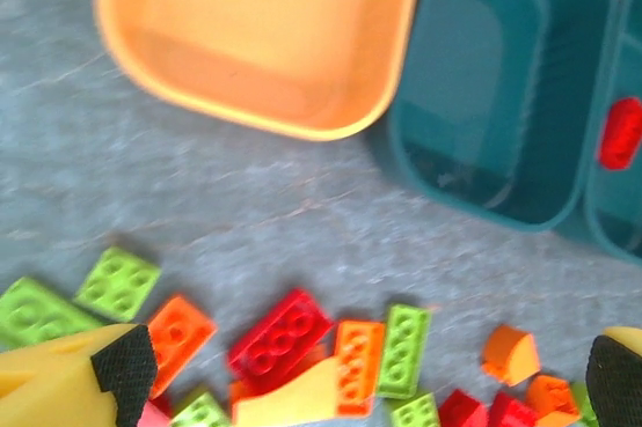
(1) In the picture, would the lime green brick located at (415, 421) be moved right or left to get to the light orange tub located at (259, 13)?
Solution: left
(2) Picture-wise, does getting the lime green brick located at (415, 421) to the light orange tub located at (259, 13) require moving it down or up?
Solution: up
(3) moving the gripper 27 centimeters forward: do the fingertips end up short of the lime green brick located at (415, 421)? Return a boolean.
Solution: false
